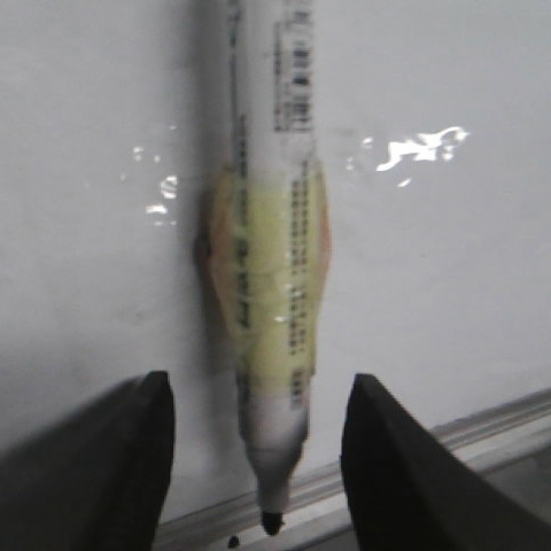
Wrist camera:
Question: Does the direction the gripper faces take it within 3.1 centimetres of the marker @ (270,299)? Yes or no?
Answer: yes

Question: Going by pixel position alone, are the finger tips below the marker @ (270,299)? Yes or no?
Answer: Yes.

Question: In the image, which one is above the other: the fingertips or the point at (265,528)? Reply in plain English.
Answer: The fingertips appear above the point at (265,528) in the image.

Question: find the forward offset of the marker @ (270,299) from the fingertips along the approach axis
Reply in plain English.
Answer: Depth-wise, along the approach, the marker @ (270,299) lies in front of the fingers by 1.5 centimetres.

